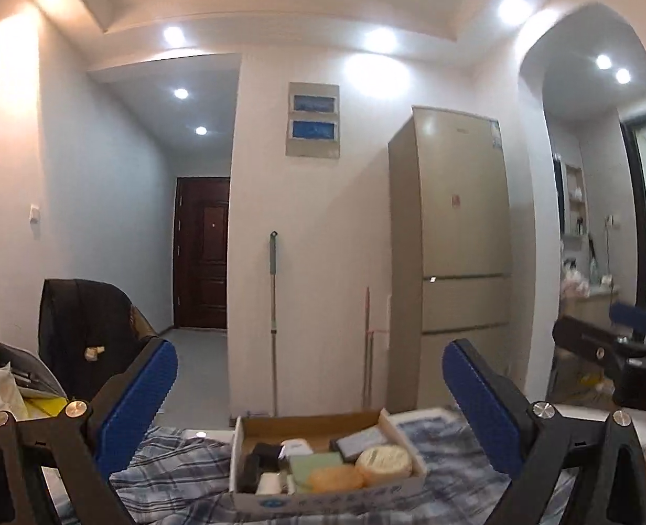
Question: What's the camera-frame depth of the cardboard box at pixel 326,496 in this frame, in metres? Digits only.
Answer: 0.30

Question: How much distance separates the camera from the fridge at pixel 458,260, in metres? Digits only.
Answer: 1.41

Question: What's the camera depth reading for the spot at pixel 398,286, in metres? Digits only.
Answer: 1.73

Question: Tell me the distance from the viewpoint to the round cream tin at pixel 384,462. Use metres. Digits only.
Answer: 0.34

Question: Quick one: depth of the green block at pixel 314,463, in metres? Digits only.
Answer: 0.36

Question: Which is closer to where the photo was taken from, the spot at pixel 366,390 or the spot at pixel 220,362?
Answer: spot at pixel 366,390

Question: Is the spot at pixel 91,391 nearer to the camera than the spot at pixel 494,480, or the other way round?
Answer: spot at pixel 494,480

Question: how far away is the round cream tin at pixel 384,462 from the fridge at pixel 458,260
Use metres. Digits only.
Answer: 1.22

